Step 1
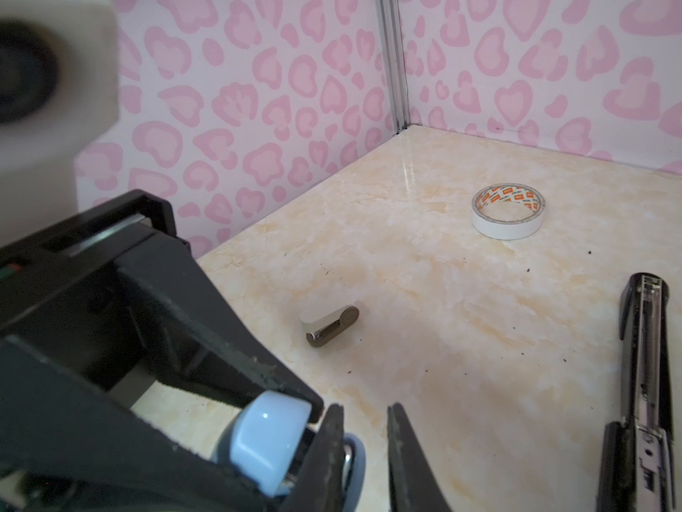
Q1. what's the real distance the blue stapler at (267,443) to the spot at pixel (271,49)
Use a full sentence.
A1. Between the blue stapler at (267,443) and the spot at pixel (271,49), the distance is 63.7 cm.

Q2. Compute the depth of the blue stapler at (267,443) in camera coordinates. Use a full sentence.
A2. The blue stapler at (267,443) appears at a camera distance of 8.1 cm.

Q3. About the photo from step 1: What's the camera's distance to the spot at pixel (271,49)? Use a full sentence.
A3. The range from the camera to the spot at pixel (271,49) is 55.4 cm.

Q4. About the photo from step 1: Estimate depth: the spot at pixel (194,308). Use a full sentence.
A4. The spot at pixel (194,308) lies at roughly 9.7 cm from the camera.

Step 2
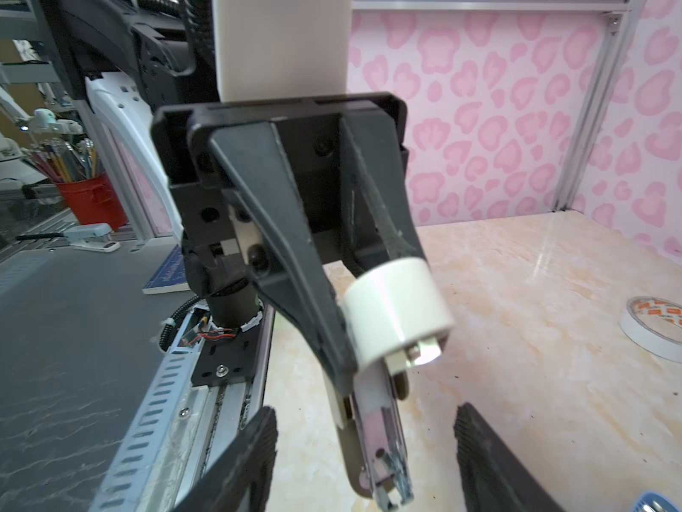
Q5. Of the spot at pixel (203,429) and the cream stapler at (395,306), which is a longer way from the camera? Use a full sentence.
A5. When the spot at pixel (203,429) and the cream stapler at (395,306) are compared by camera distance, the farther is the spot at pixel (203,429).

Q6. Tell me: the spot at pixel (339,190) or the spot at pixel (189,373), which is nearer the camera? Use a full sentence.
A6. Between the spot at pixel (339,190) and the spot at pixel (189,373), the lens is nearest to the spot at pixel (339,190).

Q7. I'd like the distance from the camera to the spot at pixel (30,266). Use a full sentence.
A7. From the lens, the spot at pixel (30,266) is about 59.9 cm away.

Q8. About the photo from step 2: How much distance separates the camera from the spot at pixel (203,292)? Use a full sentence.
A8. The camera's distance to the spot at pixel (203,292) comes out to 34.7 cm.

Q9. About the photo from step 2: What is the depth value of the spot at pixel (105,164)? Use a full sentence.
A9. The spot at pixel (105,164) is at a depth of 59.2 cm.

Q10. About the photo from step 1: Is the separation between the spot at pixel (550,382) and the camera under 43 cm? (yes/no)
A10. Yes.

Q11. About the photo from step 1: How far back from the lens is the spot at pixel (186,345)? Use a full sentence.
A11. From where the picture was taken, the spot at pixel (186,345) is about 11.9 cm away.

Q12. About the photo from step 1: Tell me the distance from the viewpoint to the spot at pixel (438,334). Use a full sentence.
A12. Relative to the camera, the spot at pixel (438,334) sits at a depth of 29.7 cm.

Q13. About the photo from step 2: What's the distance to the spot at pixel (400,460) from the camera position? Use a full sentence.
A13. The picture puts the spot at pixel (400,460) at a depth of 10.3 cm.

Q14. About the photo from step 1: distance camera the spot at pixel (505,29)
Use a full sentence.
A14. The spot at pixel (505,29) has a depth from the camera of 46.4 cm.

